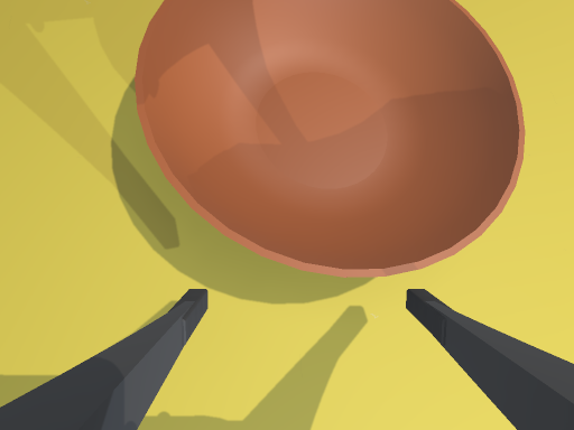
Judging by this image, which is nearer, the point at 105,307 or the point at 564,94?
the point at 105,307

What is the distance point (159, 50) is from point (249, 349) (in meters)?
0.14

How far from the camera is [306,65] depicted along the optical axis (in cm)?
18.9

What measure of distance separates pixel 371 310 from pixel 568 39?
270mm

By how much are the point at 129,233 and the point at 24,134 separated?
0.256 ft

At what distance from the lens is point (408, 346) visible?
150 millimetres

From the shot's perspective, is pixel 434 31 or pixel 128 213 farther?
pixel 434 31

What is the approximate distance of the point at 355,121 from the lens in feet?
0.60

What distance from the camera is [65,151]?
6.19 inches

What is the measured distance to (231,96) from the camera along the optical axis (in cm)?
17.1

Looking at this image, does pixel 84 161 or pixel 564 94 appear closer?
pixel 84 161

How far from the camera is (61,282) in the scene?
13.9 centimetres

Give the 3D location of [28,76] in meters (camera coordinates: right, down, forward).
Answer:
(-0.143, -0.077, 0.167)

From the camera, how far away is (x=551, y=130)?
0.675 feet

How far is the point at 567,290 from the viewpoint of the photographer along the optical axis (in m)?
0.17

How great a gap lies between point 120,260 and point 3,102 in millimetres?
109

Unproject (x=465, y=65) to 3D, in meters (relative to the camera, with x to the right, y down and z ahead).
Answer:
(0.100, -0.084, 0.170)
